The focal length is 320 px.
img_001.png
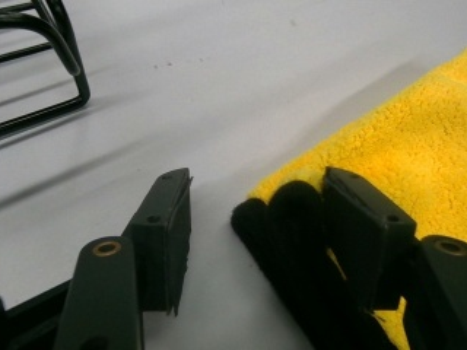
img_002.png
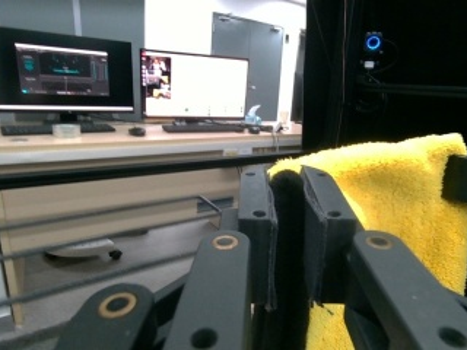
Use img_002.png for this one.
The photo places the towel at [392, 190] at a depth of 145 millimeters.
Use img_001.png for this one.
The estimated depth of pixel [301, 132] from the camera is 139 millimeters.
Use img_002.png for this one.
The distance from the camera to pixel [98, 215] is 1400 millimeters.
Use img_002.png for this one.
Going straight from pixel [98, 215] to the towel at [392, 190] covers 1426 millimeters.
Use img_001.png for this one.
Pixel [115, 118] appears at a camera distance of 125 millimeters.
